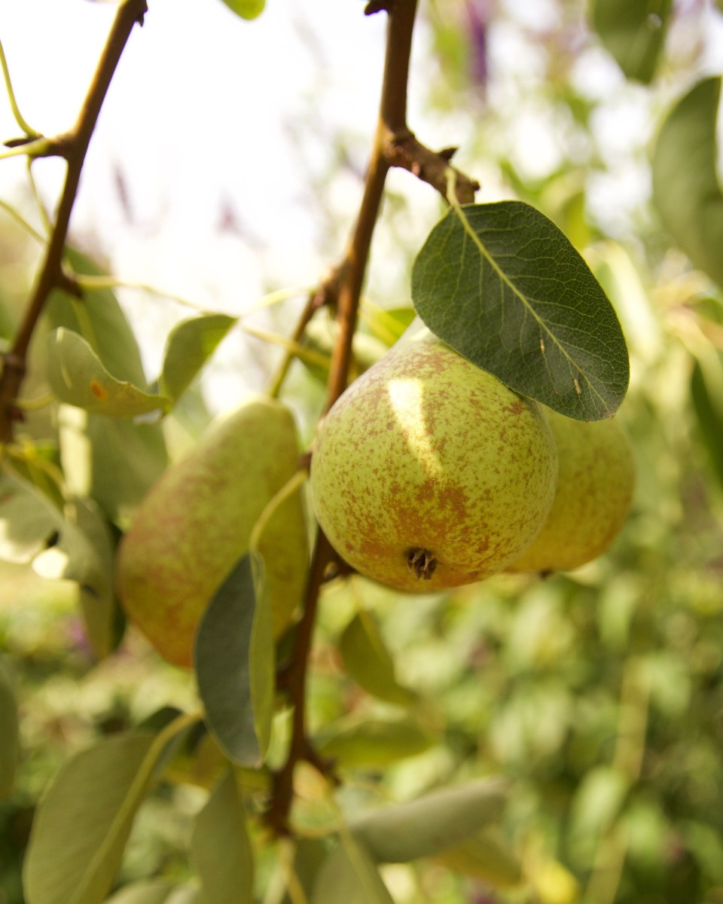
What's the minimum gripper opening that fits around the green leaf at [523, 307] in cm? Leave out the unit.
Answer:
3.7
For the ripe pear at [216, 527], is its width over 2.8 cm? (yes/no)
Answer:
Yes
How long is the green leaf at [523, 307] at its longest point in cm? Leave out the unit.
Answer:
6.2
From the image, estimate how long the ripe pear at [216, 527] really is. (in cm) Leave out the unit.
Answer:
8.3
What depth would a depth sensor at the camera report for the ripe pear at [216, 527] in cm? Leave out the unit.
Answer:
37.9
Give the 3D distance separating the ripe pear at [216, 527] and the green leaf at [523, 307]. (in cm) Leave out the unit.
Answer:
12.8
